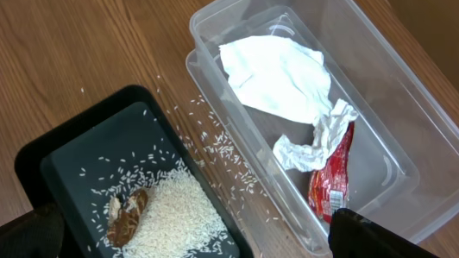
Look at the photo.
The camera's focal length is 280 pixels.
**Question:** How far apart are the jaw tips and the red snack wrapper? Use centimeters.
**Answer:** 30.2

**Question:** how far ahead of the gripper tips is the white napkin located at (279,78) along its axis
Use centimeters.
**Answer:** 30.5

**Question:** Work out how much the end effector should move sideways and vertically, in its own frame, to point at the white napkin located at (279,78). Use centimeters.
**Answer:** 11.4 to the right and 4.6 down

